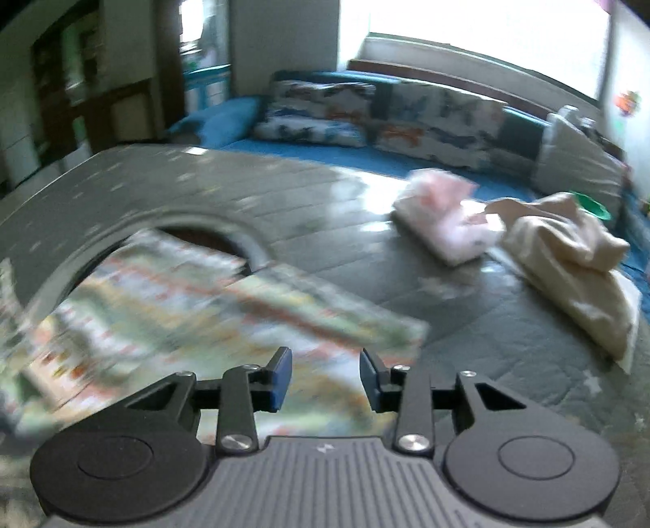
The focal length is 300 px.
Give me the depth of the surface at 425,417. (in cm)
6.5 centimetres.
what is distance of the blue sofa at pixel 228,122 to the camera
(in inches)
53.3 inches.
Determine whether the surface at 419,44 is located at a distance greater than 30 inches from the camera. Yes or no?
Yes.
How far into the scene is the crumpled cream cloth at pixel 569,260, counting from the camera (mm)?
262 millimetres.
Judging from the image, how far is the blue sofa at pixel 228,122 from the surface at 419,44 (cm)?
157.3 centimetres.
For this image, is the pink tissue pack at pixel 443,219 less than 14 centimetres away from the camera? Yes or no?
No.
